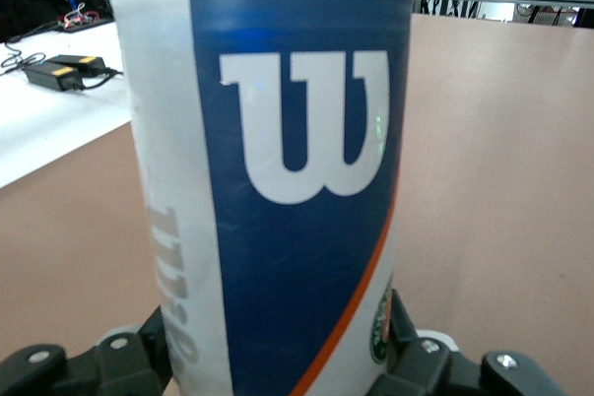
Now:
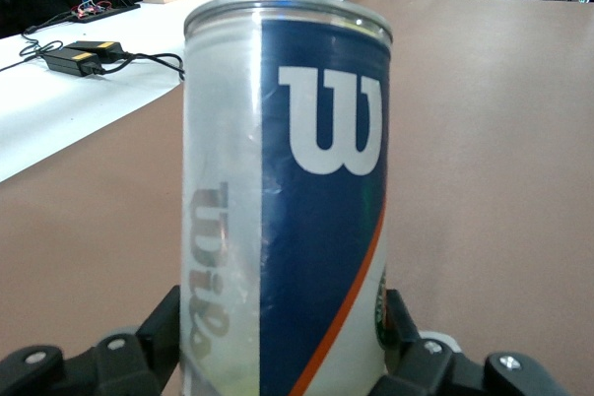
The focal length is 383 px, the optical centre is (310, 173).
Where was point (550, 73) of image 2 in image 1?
[526, 101]
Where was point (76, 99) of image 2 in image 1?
[53, 115]
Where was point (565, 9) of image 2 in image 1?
[547, 33]
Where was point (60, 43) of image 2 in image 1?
[43, 55]
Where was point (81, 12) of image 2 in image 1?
[67, 22]
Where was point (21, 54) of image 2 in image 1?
[2, 65]
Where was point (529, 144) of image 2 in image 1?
[499, 176]
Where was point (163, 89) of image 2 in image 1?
hidden
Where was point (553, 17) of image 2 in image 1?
[534, 41]
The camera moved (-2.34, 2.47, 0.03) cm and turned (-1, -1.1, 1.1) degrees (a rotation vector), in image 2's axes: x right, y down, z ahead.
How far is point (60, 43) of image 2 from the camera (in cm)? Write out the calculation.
In image 1: (43, 55)
Lens distortion: small
Corrected for the turn = (43, 55) rotated by (1, 1.1, -1.1) degrees = (50, 54)
Shift in y = 54 - 43 = 11 px
Pixels from centre = 54 - 173 = -119 px
Depth = (focal length * move down - pixels from centre * move ahead) / shift = (383 * 2.47 - (-119) * 0.03) / 11 = (946.01 - (-3.57)) / 11 = 949.58 / 11 = 86.3 cm
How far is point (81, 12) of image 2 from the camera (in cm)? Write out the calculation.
In image 1: (67, 22)
Lens distortion: small
Corrected for the turn = (67, 22) rotated by (1, 1.1, -1.1) degrees = (73, 21)
Shift in y = 21 - 12 = 9 px, too small to triangulate
Estimated depth: about 108.6 cm
